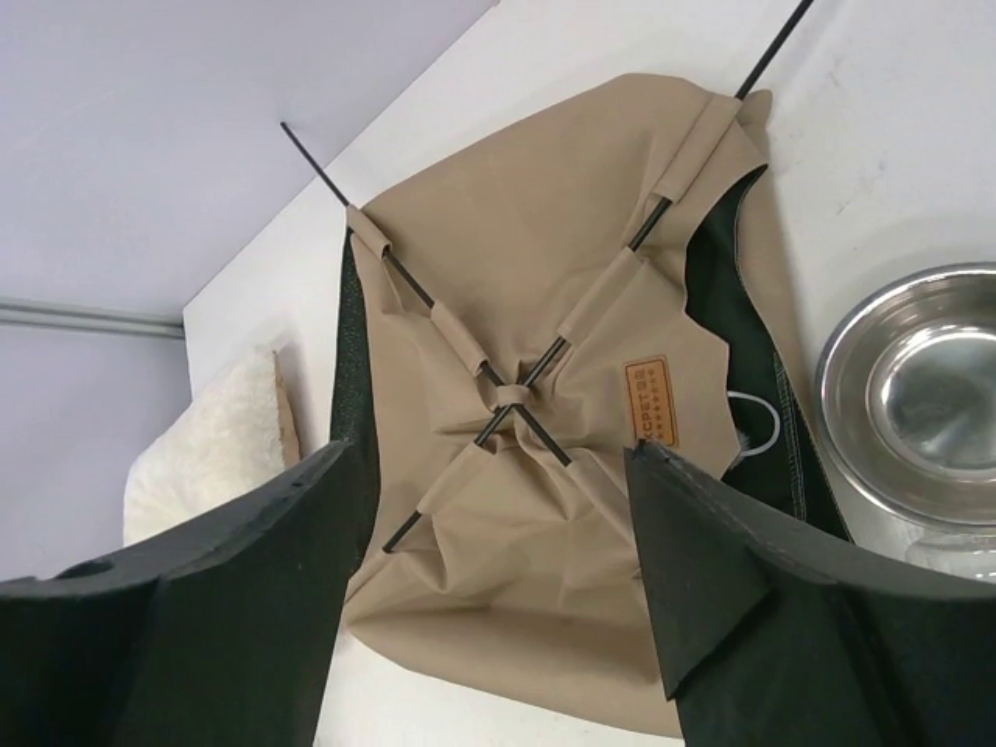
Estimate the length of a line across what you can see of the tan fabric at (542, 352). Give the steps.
Physical span ≈ 43.6 cm
Endpoints: (513, 698), (564, 102)
Span in pixels = √((564 - 513)² + (698 - 102)²) = 598 px
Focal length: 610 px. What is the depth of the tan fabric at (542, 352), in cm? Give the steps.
Distance from the camera = focal length · physical span / span in pixels = 610 · 43.6 / 598 = 44.5 cm
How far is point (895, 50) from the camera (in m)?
0.384
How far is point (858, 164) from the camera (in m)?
0.390
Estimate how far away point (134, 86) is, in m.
0.553
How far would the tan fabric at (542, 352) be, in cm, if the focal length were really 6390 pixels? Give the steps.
Distance from the camera = focal length · physical span / span in pixels = 6390 · 43.6 / 598 = 465.9 cm
